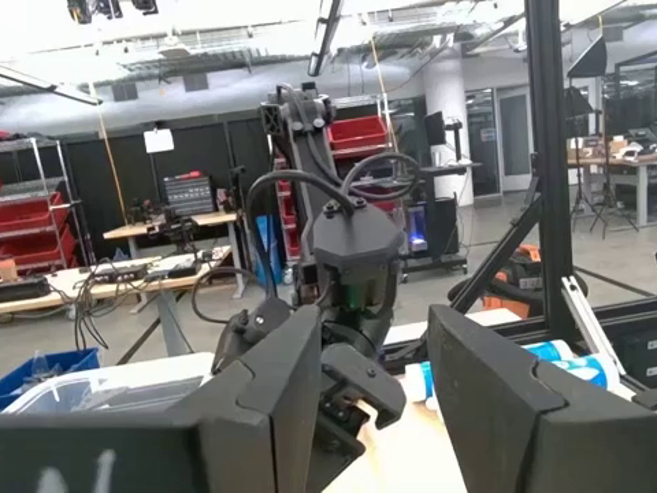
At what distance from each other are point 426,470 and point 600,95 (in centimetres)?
520.4

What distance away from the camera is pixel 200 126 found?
439.6 cm

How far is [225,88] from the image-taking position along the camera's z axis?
4.801 m

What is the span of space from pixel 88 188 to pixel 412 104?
3343 mm

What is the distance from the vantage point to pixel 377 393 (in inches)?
9.57

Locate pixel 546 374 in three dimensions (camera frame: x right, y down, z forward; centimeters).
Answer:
(3.4, 2.0, 6.9)

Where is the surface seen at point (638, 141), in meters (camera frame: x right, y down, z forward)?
(3.154, -1.066, 4.418)

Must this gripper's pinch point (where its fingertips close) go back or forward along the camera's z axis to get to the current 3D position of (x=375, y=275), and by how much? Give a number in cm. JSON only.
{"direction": "forward", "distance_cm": 20.9}

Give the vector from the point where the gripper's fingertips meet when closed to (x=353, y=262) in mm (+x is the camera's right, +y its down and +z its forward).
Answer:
(6, -9, 197)

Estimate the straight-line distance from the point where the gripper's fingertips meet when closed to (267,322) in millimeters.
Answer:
207

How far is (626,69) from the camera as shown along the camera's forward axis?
442.8 centimetres

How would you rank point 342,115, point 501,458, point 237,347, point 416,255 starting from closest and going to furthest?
1. point 501,458
2. point 237,347
3. point 416,255
4. point 342,115

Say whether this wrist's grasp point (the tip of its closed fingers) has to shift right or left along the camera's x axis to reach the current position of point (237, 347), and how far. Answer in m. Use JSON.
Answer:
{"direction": "left", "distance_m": 0.073}

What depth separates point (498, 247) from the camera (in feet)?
2.135

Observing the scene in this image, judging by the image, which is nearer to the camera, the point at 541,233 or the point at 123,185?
the point at 541,233

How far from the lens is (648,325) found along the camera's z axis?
0.673 meters

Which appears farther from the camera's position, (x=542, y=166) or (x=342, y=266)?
(x=542, y=166)

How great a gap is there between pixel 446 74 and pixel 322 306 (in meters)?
4.919

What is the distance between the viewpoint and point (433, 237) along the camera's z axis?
3.860m

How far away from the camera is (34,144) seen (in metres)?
4.001

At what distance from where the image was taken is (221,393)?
64 millimetres

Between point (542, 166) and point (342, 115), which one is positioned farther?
point (342, 115)

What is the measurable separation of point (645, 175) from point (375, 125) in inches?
106.10

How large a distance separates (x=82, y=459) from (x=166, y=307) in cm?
211.7

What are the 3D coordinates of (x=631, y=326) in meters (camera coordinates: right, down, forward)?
(0.469, 0.124, 0.670)

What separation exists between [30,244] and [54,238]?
0.207 meters

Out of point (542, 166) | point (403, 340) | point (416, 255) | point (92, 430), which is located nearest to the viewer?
point (92, 430)
